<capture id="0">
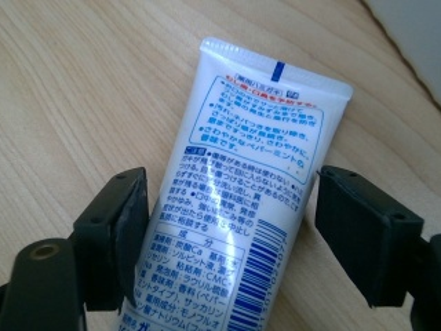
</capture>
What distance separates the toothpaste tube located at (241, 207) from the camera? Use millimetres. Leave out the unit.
94
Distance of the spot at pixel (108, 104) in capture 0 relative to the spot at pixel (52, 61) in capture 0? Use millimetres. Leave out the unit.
33
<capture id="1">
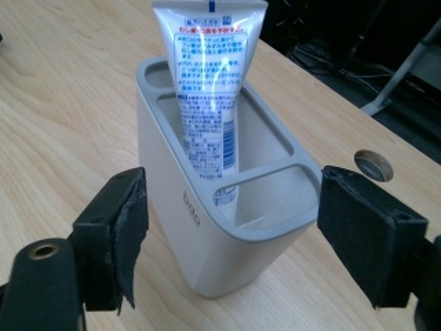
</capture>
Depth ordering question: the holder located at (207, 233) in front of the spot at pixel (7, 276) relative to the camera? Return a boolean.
True
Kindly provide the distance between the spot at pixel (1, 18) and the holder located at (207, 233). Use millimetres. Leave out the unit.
445
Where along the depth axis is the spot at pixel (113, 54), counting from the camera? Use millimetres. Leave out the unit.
396
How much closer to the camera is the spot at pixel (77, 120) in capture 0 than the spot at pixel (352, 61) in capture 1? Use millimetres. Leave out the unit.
1780
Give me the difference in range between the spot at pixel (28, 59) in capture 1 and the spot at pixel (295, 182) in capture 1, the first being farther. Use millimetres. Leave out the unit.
167
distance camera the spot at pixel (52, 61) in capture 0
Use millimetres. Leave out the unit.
127
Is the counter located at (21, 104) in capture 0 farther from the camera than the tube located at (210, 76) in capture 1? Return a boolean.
False
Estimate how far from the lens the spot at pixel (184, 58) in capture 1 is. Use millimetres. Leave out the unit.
164
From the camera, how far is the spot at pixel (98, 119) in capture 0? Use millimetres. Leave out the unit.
122
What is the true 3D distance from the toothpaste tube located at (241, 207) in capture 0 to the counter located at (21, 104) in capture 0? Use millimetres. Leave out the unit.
103
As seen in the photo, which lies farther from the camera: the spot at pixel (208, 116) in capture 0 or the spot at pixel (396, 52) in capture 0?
spot at pixel (396, 52) in capture 0
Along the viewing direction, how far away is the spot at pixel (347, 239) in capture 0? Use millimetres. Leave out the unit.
78
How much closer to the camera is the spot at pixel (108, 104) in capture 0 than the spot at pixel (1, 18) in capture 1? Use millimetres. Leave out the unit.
272
